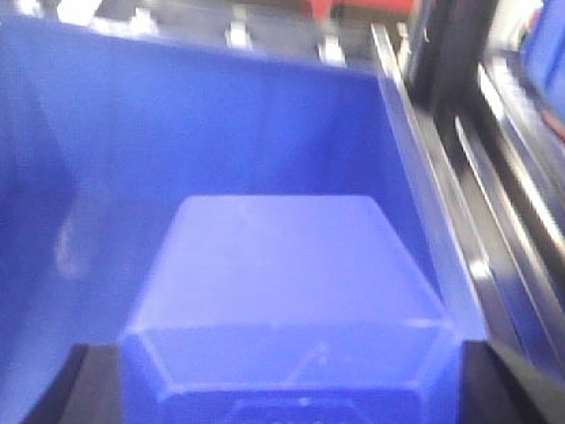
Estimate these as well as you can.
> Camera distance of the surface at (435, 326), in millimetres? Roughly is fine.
86
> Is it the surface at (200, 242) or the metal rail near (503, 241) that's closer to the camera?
surface at (200, 242)
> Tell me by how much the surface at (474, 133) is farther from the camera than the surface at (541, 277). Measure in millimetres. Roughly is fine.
226
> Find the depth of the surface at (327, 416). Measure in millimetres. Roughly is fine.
78
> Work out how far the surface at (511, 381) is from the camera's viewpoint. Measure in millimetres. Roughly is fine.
95
